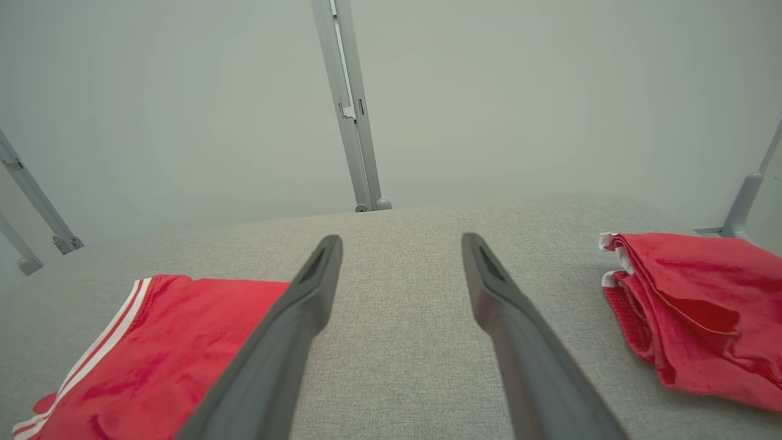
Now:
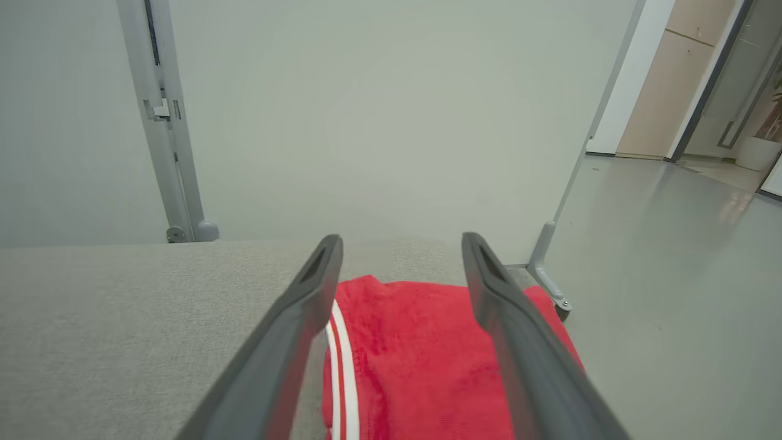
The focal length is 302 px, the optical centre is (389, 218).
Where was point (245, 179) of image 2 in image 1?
[413, 159]
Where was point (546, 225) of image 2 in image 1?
[749, 177]
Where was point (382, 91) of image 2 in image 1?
[539, 52]
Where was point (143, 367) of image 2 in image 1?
[410, 283]
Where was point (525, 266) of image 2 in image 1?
[718, 231]
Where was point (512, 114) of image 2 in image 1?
[698, 48]
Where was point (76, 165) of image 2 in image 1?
[294, 161]
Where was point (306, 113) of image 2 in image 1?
[464, 90]
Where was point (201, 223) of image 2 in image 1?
[379, 201]
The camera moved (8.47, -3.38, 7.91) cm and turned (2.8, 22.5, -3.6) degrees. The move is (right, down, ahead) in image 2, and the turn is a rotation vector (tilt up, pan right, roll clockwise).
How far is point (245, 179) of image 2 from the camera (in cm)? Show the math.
Match in image 1: (413, 159)
Lens distortion: small
With the camera's turn undone = (413, 159) rotated by (-2.8, -22.5, 3.6) degrees = (295, 170)
Shift in x = 295 - 245 = 50 px
Pixels from centre = 295 - 389 = -94 px
Depth = (focal length * move right - pixels from centre * move ahead) / shift = (302 * 8.47 - (-94) * 7.91) / 50 = (2557.94 - (-743.54)) / 50 = 3301.48 / 50 = 66.0 cm
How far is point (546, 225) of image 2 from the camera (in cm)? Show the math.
Match in image 1: (749, 177)
Lens distortion: too large to triangulate
Depth by eye: about 91.8 cm
